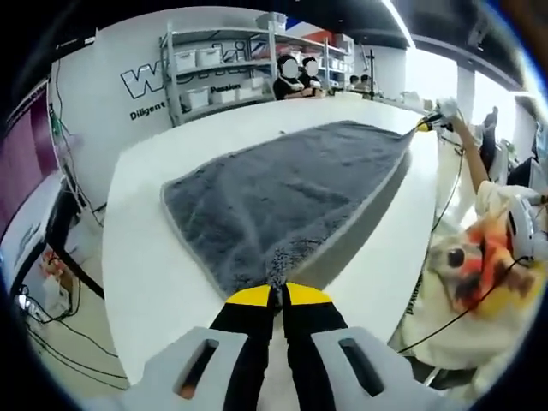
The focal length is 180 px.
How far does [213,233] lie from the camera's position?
0.654 feet

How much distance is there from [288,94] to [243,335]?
6.090 feet

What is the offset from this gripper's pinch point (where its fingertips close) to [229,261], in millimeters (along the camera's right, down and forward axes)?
(-43, 3, 42)

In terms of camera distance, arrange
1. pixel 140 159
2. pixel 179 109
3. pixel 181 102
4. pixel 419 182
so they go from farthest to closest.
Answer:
pixel 181 102 → pixel 179 109 → pixel 140 159 → pixel 419 182

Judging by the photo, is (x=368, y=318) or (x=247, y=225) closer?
(x=368, y=318)

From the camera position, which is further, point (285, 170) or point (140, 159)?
point (140, 159)

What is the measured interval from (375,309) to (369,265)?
0.169 feet

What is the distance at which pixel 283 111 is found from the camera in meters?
0.835

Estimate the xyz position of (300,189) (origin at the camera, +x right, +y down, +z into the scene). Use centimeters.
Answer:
(3.3, -2.3, 25.4)

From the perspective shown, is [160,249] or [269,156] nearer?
[160,249]

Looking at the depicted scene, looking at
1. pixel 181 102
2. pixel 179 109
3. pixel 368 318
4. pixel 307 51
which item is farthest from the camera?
pixel 307 51

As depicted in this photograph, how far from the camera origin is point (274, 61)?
79.92 inches

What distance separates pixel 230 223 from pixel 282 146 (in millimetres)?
263

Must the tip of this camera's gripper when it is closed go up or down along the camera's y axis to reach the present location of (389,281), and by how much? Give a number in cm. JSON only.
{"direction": "down", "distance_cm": 2.7}

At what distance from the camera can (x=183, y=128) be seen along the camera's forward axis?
0.770m

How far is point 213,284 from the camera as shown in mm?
160

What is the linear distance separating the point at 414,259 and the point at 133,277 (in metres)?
0.340

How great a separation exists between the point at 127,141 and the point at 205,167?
242.6cm

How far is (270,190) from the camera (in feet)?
0.840

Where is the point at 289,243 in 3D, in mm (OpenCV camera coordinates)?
(12, 36, 173)

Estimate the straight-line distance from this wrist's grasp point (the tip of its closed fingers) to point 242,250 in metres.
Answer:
0.059

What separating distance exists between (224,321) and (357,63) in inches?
232.44

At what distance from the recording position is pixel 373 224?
0.212m

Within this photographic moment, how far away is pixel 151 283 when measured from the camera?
156 millimetres

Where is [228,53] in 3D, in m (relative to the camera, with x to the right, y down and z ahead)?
(-0.783, -2.447, 2.072)

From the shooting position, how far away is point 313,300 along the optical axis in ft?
0.282

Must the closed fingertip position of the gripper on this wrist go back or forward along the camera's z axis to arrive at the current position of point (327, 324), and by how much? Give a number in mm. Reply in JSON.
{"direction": "back", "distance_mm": 59}
